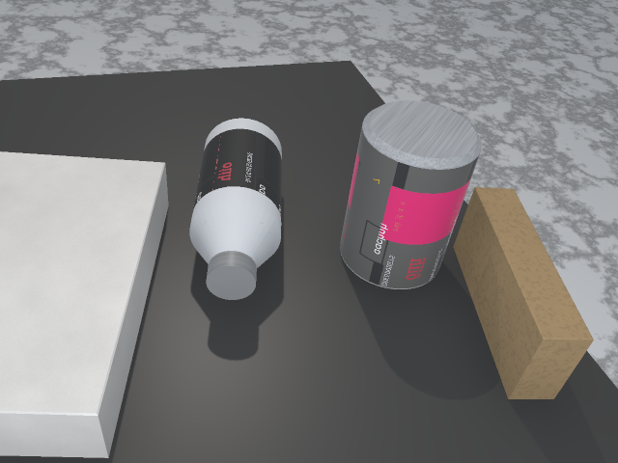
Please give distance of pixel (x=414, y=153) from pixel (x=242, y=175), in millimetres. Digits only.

117

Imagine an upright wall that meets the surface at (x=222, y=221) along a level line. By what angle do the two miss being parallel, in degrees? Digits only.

53

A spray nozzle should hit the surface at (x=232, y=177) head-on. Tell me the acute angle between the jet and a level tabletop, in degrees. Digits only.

82

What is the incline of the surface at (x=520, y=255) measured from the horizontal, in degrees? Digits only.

0

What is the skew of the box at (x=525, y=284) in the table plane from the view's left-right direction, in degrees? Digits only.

86

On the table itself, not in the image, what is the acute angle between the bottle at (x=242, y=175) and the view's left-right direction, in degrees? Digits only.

88

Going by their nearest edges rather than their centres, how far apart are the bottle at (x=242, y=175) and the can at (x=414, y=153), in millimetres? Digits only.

45

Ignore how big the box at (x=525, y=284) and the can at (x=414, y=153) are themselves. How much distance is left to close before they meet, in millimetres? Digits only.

15

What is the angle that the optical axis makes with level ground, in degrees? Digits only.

41

